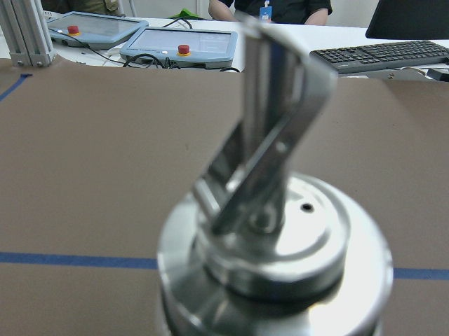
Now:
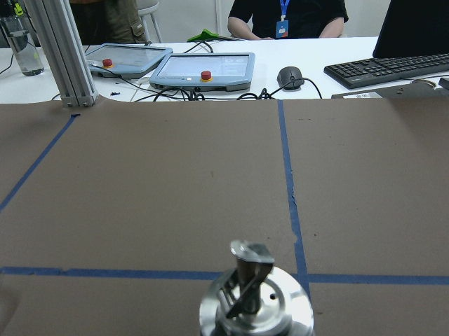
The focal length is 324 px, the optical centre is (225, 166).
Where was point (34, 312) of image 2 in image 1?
out of view
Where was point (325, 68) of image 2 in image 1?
[311, 52]
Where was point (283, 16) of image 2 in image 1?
[266, 2]
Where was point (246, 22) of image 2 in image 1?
[228, 6]
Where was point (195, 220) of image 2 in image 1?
[163, 198]
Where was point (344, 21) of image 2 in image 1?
[328, 13]
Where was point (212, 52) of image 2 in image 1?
[191, 28]
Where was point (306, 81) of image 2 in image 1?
hidden
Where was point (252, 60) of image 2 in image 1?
[235, 38]
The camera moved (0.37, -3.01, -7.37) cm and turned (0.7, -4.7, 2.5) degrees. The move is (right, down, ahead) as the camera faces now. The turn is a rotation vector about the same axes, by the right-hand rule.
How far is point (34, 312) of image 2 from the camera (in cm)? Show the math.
In image 1: out of view, so can't triangulate
Depth by eye: about 32.3 cm
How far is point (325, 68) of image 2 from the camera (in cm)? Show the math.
In image 1: (311, 52)
Lens distortion: small
Without the rotation = (311, 52) rotated by (-0.7, 4.7, -2.5) degrees = (335, 49)
Parallax in y = 49 - 68 = -19 px
Pixels from centre = 49 - 166 = -117 px
Depth = (focal length * move down - pixels from centre * move ahead) / parallax = (324 * (-3.01) - (-117) * (-7.37)) / (-19) = (-975.24 - 862.29) / (-19) = -1837.53 / (-19) = 96.7 cm
